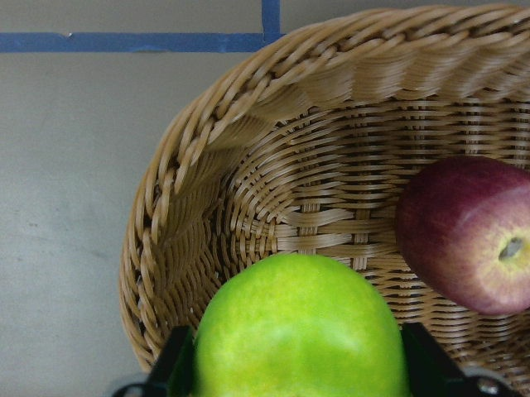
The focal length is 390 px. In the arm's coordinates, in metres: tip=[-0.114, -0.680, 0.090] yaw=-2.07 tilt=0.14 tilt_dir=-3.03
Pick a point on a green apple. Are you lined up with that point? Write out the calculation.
Green apple: at (289, 306)
Where the gripper would land: (274, 260)
Offset right in the image ≈ -0.005 m (measured in the arm's xy plane; from this camera angle, the point appears right of the landing spot)
Offset up in the image ≈ 0.028 m (measured in the arm's xy plane; from this camera angle, the point appears below the landing spot)
Image right, in the arm's axes = (cos(yaw), sin(yaw)) = (cos(-2.07), sin(-2.07)) = (-0.479, -0.878)
Image up, in the arm's axes = (-sin(yaw), cos(yaw)) = (0.878, -0.479)
Move = offset right * image right + offset up * image up = -0.005 * (-0.479, -0.878) + 0.028 * (0.878, -0.479) = (0.027, -0.009) m
Target = tip + move = (-0.114, -0.680) + (0.027, -0.009) = (-0.087, -0.689) m
Length of the move = sqrt(0.027^2 + (-0.009)^2) = 0.028 m
Lined up (within 0.02 m)? 0.028 >= 0.02, so no
